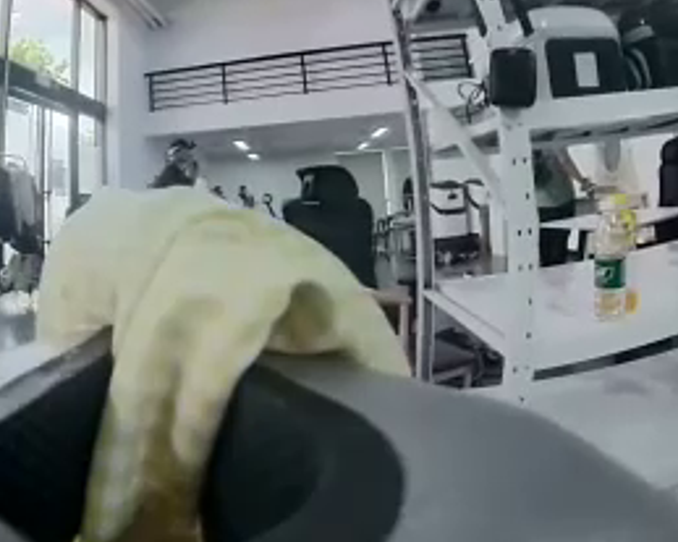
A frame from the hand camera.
In this photo, of the point at <19, 51> and the point at <1, 341>, the more distant one is the point at <19, 51>.
Seen from the camera, the point at <365, 3> lies at a depth of 636 cm.
The point at <171, 132> is at a depth of 644 cm.
The estimated depth of the point at <95, 150> from the camera is 523 cm.
The photo places the point at <158, 66> at a depth of 617 cm.
The point at <268, 174> appears at a camera distance of 802 cm.
A straight line from the point at <268, 174> to the point at <171, 132> would be 226 cm long.
